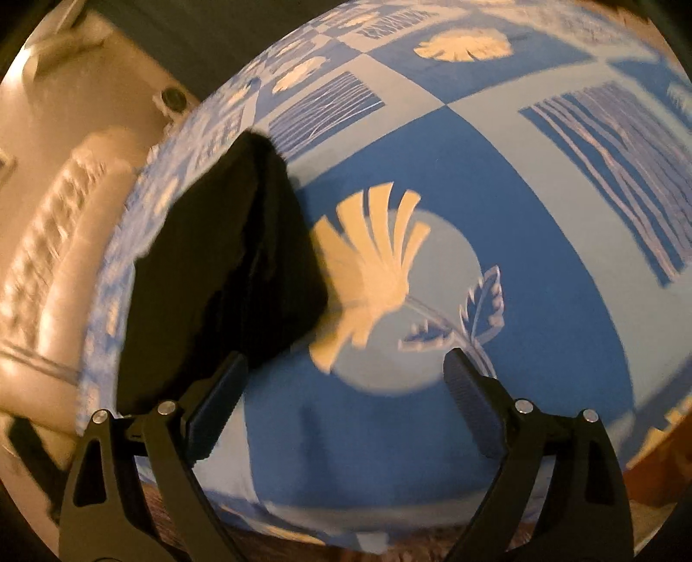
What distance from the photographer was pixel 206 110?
2.781 feet

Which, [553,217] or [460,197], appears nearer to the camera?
[553,217]

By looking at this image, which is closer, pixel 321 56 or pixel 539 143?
pixel 539 143

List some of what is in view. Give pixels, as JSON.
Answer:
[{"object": "pants", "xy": [216, 260]}]

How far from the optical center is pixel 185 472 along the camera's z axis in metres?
0.042

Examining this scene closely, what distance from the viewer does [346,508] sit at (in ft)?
0.340

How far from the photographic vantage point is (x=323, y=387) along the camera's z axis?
141 mm

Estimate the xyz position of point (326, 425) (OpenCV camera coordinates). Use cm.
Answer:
(-1.1, 8.0, 12.9)

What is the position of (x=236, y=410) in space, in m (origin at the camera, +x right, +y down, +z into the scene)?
(-0.080, 0.096, 0.165)

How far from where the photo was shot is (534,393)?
0.088 m

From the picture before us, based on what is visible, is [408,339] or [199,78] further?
[199,78]

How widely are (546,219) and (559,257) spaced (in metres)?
0.023

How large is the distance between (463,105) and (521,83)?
6.8cm

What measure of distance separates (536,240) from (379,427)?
12.4 centimetres

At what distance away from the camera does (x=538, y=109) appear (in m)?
0.131

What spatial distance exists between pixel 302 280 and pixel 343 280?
0.025 metres

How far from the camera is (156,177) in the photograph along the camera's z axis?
0.802 metres

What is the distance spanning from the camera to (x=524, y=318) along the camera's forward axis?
0.103m
